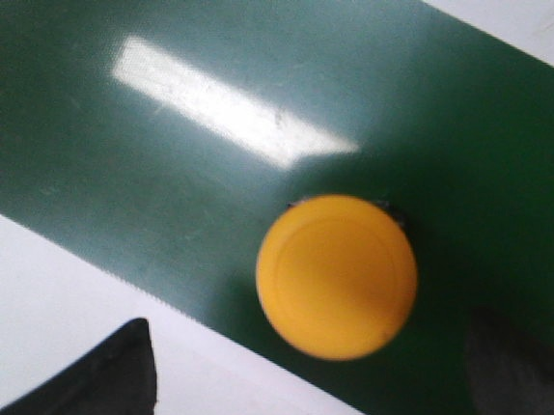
The yellow button measures 41 mm across.
